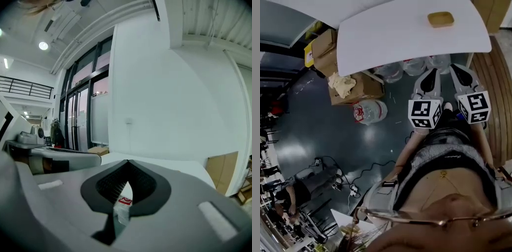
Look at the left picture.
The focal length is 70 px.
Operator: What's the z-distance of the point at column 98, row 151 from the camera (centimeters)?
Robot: 102.8 cm
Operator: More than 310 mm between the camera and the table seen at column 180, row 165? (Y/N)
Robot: Y
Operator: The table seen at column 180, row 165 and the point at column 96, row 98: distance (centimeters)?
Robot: 206.4 cm
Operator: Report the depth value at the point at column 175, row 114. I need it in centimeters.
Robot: 74.8 cm
